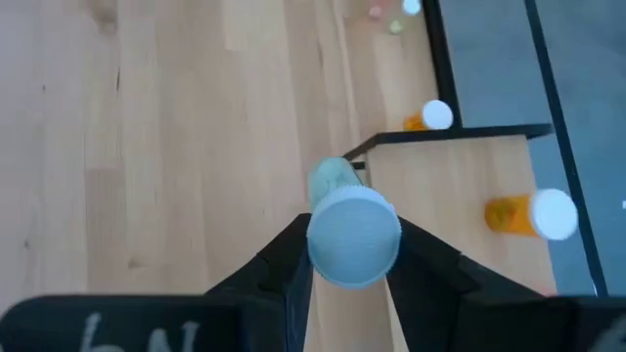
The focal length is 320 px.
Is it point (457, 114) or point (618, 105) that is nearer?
point (457, 114)

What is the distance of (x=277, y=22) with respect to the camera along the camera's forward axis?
0.48 metres

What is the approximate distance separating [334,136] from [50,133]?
1.224ft

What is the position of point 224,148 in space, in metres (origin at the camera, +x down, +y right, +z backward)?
(-0.039, -0.122, -0.439)

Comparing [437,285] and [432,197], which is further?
[432,197]

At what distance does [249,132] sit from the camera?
0.45 meters

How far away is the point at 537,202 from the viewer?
0.941ft

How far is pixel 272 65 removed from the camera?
1.540ft

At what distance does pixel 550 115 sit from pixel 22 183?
1.98 m

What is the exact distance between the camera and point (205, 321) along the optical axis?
3.5 centimetres

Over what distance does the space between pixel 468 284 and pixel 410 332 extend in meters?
0.03

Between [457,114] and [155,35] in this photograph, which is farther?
[457,114]

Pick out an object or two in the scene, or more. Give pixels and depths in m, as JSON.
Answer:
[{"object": "white cap", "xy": [533, 214], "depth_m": 0.286}, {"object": "pale round cap", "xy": [353, 238], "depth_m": 0.085}]

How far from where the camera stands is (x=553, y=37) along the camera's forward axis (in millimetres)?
1654

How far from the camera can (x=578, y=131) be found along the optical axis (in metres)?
1.59

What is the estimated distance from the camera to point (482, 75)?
1528 millimetres

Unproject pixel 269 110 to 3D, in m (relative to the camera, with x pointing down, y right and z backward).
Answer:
(-0.094, -0.062, -0.458)

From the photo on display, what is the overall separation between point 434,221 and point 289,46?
1.081ft
